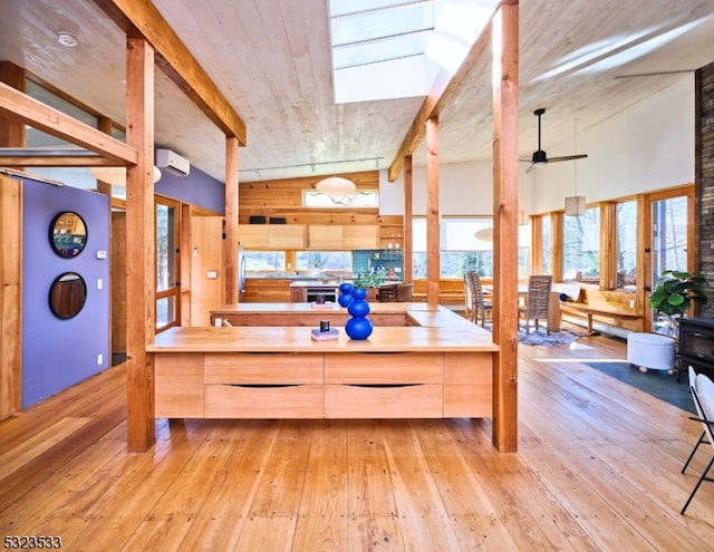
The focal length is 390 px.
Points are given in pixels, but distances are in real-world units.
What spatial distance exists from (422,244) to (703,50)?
18.5ft

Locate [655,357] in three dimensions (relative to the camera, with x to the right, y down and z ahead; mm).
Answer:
(3230, 881, 4184)

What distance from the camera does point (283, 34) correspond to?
3002 mm

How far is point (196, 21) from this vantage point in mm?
2752

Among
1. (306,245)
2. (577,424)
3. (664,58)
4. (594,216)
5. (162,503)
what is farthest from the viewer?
(306,245)

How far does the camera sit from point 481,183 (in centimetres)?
873

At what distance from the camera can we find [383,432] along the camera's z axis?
2844mm

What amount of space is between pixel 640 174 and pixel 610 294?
189 centimetres

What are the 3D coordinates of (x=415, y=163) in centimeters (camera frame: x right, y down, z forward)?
(130, -249, 855)

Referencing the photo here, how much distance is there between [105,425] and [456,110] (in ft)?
17.5

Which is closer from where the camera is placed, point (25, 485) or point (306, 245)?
point (25, 485)

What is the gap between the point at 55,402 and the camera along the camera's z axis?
133 inches

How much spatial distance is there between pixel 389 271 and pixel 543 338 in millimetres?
3279

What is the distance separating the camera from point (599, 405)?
3.34 m

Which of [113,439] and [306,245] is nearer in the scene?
[113,439]

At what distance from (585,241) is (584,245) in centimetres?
9

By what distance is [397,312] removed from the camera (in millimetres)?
4125

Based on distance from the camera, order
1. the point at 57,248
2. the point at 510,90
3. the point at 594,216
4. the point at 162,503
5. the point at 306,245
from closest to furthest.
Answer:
the point at 162,503
the point at 510,90
the point at 57,248
the point at 594,216
the point at 306,245

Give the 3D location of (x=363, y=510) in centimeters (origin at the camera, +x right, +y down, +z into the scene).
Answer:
(3, 118, 194)

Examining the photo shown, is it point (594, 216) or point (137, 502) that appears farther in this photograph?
point (594, 216)

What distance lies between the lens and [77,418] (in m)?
3.04

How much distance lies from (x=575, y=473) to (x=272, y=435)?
196cm

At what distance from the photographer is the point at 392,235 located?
8.55 meters
